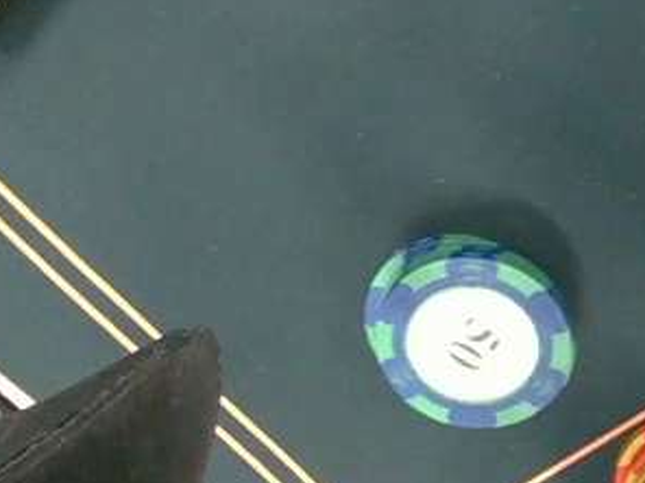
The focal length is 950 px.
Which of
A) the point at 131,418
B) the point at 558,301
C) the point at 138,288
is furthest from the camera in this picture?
the point at 138,288

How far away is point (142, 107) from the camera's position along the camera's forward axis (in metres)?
0.205

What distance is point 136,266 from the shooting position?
0.222m

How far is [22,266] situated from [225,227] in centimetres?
5.1

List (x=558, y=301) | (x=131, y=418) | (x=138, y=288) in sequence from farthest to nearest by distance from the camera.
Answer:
1. (x=138, y=288)
2. (x=558, y=301)
3. (x=131, y=418)

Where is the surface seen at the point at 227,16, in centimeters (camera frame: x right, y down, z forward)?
(-1.8, -4.4, 19.1)

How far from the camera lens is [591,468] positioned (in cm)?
21.3

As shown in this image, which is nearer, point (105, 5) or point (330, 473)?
point (105, 5)

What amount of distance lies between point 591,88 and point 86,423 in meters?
0.114

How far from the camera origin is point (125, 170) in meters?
0.212

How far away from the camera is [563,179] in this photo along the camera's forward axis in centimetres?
18.6

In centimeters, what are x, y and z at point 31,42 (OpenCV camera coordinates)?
(-5.8, -4.1, 20.5)

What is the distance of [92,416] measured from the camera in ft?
0.360

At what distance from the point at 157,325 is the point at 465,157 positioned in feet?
0.274

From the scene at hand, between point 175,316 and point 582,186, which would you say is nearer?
point 582,186

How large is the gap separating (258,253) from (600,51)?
86 millimetres

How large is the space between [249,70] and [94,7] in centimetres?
3.3

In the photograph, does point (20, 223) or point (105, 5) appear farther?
point (20, 223)

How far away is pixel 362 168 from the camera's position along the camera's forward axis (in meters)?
0.197

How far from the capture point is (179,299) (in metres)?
0.222

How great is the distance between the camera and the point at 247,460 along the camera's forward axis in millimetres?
238

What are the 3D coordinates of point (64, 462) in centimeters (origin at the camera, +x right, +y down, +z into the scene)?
(-2.5, 2.2, 10.2)

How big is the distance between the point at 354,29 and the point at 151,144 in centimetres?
5.1
